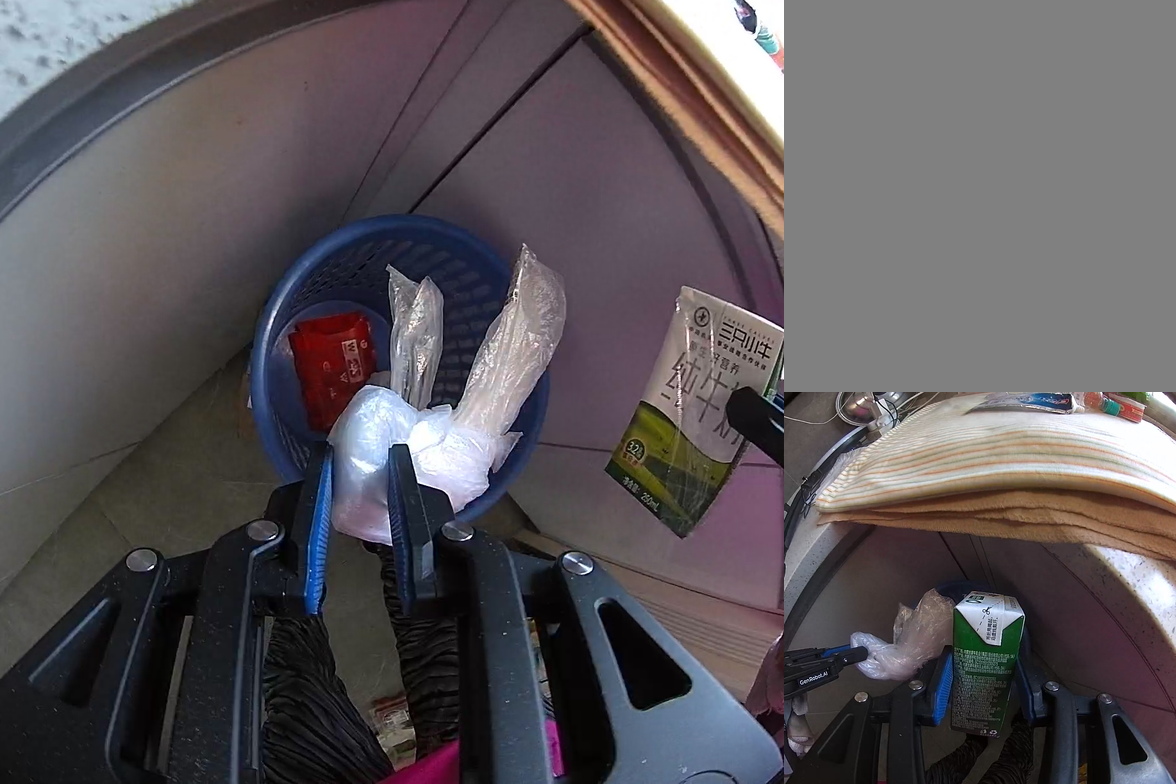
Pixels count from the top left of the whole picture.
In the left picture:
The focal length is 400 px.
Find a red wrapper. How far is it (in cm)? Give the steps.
Location: (334, 368)
Endpoints: (298, 380), (376, 361)
Size in the image = √((376 - 298)² + (380 - 361)²) = 80 px
Real size ≈ 9.6 cm
Depth = focal length · real size / size in the image = 400 · 9.6 / 80 = 48.0 cm
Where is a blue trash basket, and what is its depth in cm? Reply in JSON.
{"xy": [466, 261], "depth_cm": 32.5}
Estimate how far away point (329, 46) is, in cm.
12.5
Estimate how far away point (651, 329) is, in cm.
25.3
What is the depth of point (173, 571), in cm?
6.6
